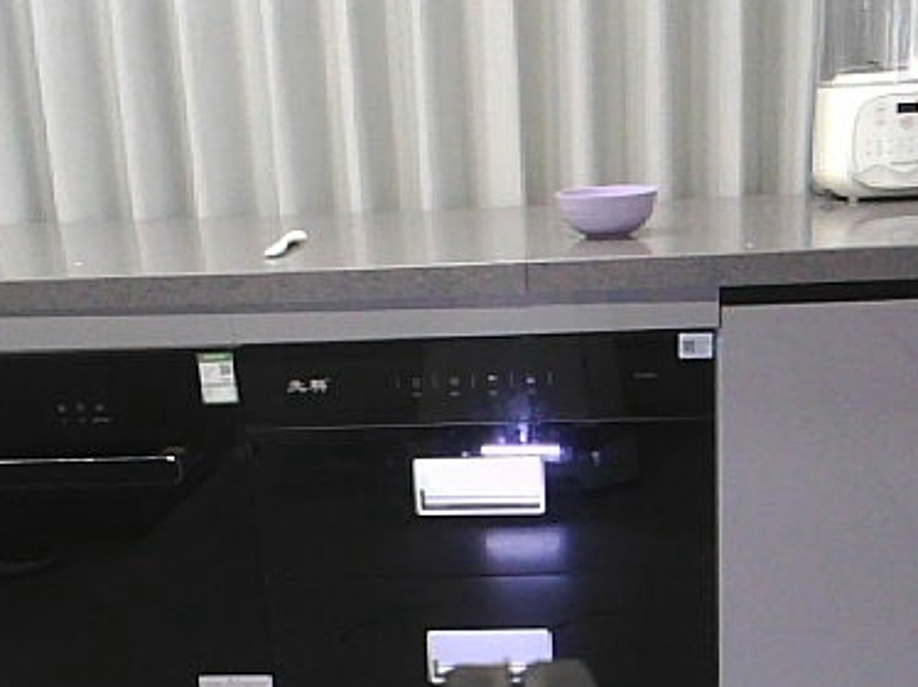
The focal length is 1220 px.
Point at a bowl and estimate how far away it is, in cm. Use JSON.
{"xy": [609, 209], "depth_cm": 151.9}
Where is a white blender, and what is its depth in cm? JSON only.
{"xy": [889, 94], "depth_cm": 171.9}
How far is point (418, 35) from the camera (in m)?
1.951
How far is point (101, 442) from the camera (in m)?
1.541
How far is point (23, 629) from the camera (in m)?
1.632
